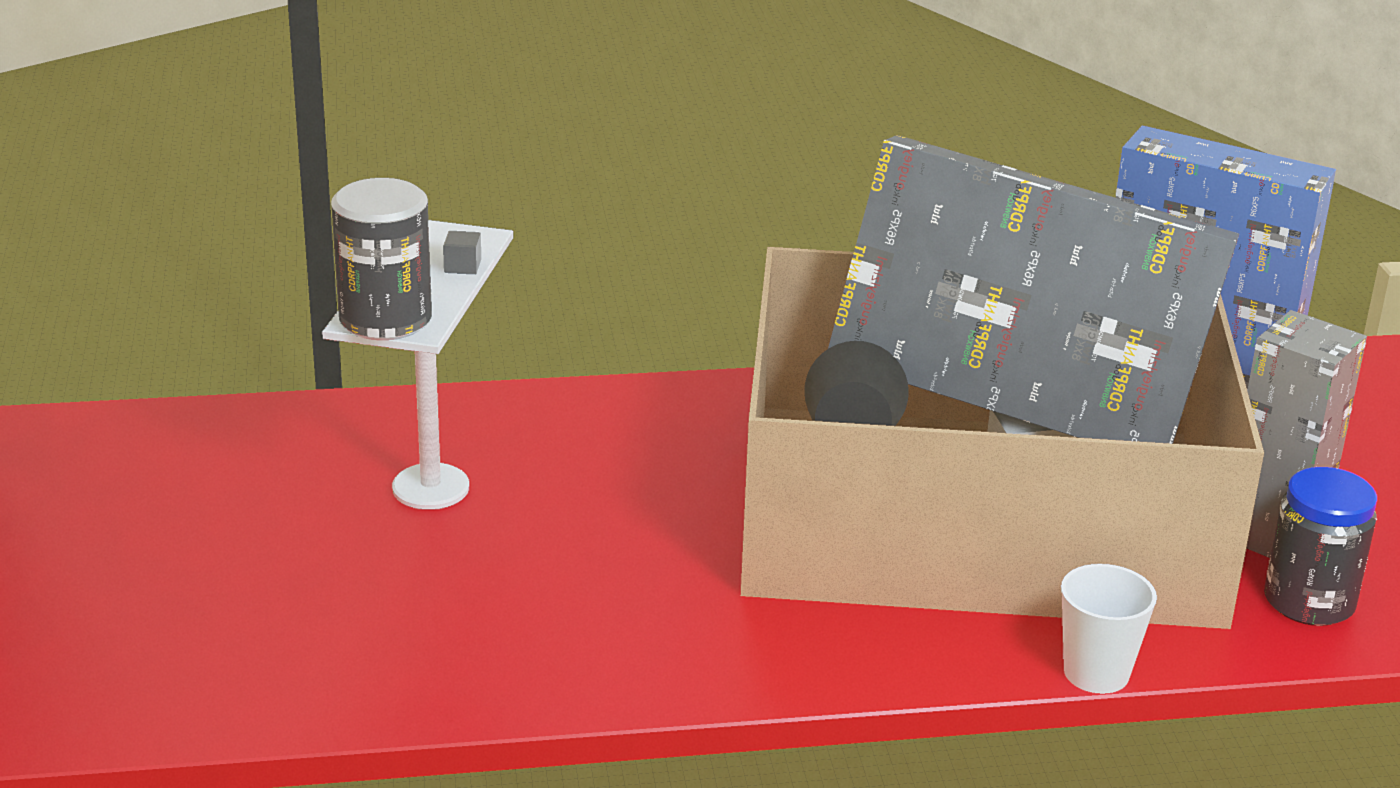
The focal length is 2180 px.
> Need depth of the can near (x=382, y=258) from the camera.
The can near (x=382, y=258) has a depth from the camera of 5.5 ft.
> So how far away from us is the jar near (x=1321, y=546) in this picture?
The distance between the lens and the jar near (x=1321, y=546) is 5.7 ft.
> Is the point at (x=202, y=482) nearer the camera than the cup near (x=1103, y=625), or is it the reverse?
The point at (x=202, y=482) and the cup near (x=1103, y=625) differ in depth, and the closer of them is the cup near (x=1103, y=625).
